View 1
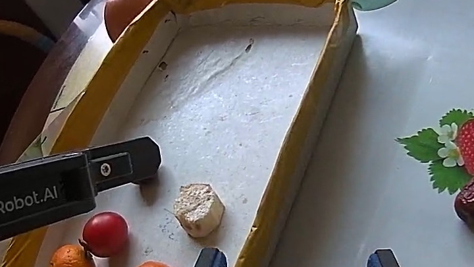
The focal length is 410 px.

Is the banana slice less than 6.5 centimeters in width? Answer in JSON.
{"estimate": true}
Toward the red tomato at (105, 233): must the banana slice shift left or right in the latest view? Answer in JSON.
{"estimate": "left"}
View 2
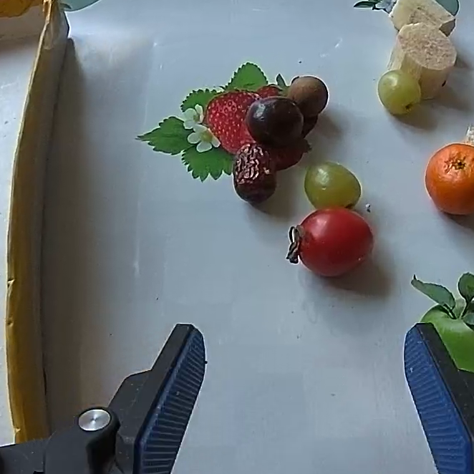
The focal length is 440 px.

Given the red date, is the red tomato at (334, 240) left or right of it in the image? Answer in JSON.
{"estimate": "right"}
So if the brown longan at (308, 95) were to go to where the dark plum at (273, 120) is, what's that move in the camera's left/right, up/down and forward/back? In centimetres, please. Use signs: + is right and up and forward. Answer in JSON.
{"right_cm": -1.7, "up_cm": -1.6, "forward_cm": -1.3}
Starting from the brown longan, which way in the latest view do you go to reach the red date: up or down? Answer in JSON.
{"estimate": "down"}
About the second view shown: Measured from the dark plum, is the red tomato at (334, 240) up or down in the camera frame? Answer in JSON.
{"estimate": "down"}
